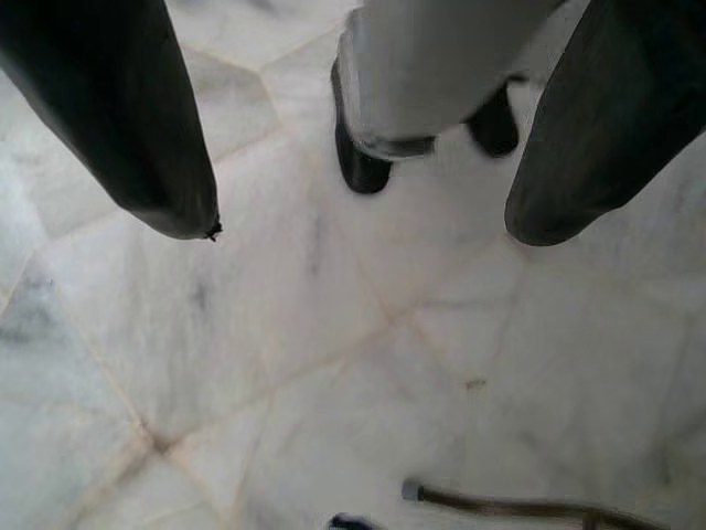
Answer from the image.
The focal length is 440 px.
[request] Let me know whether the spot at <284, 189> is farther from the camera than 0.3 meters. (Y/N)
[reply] Y
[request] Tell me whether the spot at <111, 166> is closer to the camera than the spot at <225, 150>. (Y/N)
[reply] Y
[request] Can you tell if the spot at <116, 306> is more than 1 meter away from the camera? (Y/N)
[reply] N
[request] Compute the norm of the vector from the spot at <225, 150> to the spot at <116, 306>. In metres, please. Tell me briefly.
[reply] ~0.251 meters
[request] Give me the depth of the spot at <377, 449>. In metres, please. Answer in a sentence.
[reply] It's about 0.626 meters away.
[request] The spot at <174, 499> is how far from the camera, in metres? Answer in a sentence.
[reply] It's 0.591 meters away.
